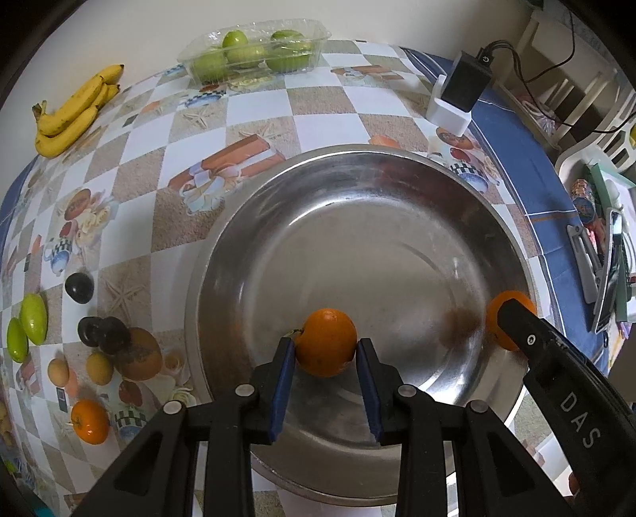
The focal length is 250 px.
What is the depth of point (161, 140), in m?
0.19
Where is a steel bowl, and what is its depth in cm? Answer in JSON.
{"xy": [369, 232], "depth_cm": 17.1}
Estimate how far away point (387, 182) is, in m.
0.17
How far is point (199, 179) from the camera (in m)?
0.18
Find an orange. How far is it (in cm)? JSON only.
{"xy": [325, 343], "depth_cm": 11.7}
